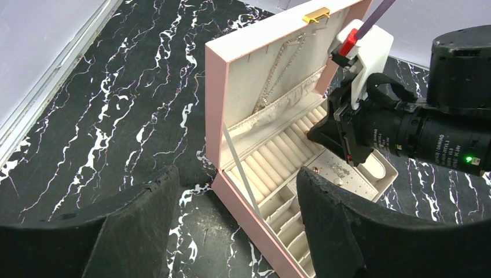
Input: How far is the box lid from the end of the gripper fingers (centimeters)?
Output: 15.3 centimeters
